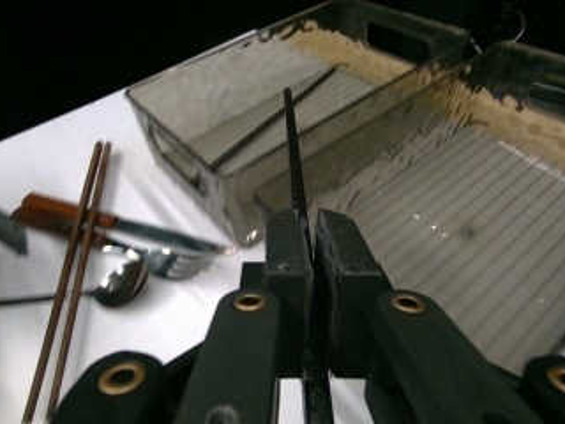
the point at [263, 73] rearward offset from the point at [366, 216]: 10.1 centimetres
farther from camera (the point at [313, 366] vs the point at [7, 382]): the point at [7, 382]
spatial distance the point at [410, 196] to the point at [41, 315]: 29.0 centimetres
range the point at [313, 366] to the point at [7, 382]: 25.0 centimetres
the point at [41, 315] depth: 26.5 centimetres
